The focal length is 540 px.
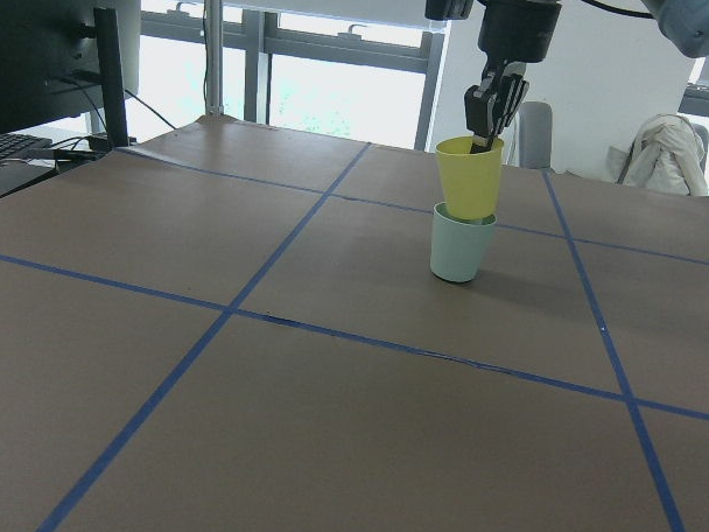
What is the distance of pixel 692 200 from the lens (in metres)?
1.14

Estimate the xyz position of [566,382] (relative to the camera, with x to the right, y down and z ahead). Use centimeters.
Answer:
(20.3, 11.2, 52.2)

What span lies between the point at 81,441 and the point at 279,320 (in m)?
0.22

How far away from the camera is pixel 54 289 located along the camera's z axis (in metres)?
0.55

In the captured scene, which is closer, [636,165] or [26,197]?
[26,197]

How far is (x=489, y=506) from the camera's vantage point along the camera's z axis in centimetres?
38.0

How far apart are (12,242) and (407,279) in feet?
1.54

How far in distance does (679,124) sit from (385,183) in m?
1.35

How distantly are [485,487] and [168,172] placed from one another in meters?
0.72

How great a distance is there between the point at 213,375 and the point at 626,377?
15.73 inches

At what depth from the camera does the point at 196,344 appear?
50.2cm

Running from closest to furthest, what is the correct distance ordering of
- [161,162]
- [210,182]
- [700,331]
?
[700,331]
[210,182]
[161,162]

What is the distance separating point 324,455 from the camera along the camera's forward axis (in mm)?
403

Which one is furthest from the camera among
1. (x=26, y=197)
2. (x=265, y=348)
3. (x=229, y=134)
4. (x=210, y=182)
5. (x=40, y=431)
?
(x=229, y=134)

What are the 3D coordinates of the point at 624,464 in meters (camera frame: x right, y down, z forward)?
(0.215, 0.158, 0.432)

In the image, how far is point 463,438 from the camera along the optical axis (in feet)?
1.44

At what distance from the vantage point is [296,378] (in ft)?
1.56

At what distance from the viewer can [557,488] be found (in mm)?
403

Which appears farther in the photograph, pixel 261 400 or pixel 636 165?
pixel 636 165

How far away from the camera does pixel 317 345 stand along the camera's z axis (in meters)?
0.52

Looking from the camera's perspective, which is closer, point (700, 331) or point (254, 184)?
point (700, 331)

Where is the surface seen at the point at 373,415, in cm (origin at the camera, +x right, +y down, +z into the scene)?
(1.6, 12.4, 44.7)

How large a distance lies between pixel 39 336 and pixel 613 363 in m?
0.56
